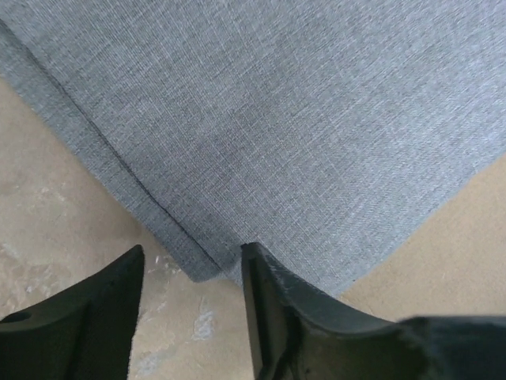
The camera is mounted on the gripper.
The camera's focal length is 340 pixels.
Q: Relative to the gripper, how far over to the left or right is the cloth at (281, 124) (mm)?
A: 38 to the right
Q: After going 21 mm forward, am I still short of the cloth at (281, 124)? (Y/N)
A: Y.
